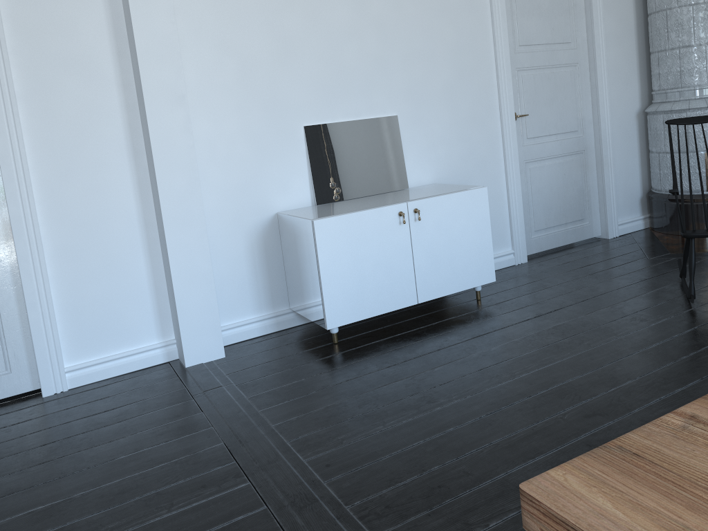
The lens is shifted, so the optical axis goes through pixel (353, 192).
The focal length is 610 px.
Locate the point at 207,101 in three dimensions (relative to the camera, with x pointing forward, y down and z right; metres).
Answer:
(3.53, -0.53, -0.85)

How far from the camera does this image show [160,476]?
2284 mm

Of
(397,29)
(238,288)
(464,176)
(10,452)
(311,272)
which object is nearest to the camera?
(10,452)

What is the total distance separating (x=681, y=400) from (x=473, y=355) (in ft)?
3.13

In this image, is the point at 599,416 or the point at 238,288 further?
the point at 238,288

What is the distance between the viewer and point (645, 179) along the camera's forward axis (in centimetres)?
536

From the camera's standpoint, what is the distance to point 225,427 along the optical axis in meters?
2.61

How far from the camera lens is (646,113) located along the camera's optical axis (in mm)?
5330

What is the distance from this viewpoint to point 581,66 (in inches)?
197

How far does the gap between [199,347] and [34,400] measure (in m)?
0.85

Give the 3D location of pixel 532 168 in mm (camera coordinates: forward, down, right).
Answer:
(4809, -194, 1412)

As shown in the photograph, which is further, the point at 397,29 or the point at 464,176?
the point at 464,176

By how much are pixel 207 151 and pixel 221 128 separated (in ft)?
0.54

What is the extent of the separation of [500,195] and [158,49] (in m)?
2.66

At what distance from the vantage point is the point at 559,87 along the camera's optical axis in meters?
4.90

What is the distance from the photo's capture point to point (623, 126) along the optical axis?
5.20 m

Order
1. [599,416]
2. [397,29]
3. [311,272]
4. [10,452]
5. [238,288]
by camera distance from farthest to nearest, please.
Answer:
[397,29], [238,288], [311,272], [10,452], [599,416]

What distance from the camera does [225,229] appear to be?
3617mm

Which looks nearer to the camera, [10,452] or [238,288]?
[10,452]

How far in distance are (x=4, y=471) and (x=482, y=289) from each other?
2.88 m

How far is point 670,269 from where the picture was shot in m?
4.10

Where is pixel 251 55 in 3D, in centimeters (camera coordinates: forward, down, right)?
(364, -82, -61)

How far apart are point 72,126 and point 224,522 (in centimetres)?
216
